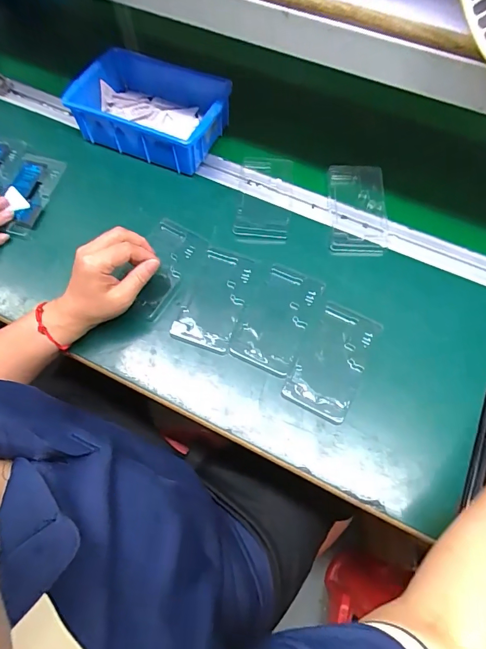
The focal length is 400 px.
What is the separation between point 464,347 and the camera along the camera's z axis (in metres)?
0.45

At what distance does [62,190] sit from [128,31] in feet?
1.43

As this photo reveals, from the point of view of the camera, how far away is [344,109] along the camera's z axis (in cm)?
60.2

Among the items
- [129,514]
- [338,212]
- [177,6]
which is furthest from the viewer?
[338,212]

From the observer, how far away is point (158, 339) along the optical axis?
0.47m

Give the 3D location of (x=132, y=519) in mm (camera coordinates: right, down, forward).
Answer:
(-70, 123, 250)

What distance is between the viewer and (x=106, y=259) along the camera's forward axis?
0.41 meters

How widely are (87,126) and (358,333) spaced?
47.1 cm

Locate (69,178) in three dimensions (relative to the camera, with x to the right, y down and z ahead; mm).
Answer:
(-246, -207, 565)

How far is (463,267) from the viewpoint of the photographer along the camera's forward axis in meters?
0.50

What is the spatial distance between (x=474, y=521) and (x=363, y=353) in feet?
0.62

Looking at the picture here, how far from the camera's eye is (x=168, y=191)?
1.814 ft

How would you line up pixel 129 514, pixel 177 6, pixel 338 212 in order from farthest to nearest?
pixel 338 212 → pixel 177 6 → pixel 129 514

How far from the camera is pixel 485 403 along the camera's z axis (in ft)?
1.39

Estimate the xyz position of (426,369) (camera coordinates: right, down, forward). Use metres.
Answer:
(0.208, 0.051, 0.449)

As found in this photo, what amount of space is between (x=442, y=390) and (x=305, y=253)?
0.739ft

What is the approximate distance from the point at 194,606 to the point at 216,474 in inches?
13.53

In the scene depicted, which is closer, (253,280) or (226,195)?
(253,280)

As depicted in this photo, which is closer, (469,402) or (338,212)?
(469,402)

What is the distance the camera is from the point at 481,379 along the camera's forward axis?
436 millimetres

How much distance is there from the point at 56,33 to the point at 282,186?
29.10 inches

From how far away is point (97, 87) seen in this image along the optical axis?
596 mm
